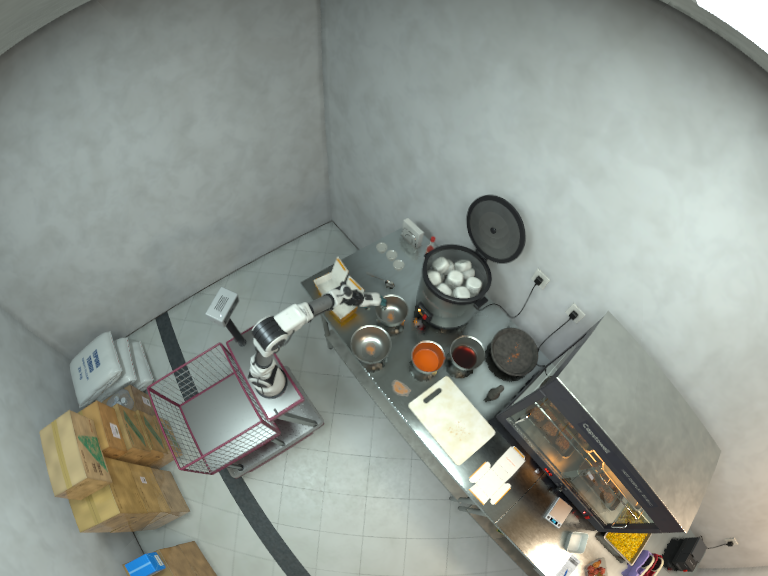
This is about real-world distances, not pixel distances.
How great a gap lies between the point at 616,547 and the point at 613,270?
1416mm

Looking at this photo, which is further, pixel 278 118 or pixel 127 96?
pixel 278 118

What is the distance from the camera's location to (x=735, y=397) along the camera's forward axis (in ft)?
2.378

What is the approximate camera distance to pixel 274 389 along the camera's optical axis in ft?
4.771

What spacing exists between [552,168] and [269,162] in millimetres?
2078

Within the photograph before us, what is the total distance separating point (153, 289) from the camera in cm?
240.7

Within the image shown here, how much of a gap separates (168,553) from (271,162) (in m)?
2.910

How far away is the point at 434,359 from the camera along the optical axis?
159.1cm

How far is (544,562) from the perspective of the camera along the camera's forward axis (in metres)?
1.032

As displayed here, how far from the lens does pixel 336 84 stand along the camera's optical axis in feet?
6.597

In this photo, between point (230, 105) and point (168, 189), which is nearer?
point (230, 105)

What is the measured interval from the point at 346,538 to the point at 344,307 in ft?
5.306

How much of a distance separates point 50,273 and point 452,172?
2.867 m

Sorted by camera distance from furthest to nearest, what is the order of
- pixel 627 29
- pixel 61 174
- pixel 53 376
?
pixel 53 376 > pixel 61 174 > pixel 627 29

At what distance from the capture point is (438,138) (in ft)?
5.136

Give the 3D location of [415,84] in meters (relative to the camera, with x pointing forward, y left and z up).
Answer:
(1.466, -0.161, 1.042)

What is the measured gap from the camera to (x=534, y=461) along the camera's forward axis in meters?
1.325

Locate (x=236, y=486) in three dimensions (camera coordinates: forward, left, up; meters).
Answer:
(1.931, 1.071, -1.441)

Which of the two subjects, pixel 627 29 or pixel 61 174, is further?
pixel 61 174

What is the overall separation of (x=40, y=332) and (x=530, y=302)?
3697 millimetres

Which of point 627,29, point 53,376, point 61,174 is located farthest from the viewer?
point 53,376

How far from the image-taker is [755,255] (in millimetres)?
552

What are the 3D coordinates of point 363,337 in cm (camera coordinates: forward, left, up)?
(164.2, 10.3, -24.8)
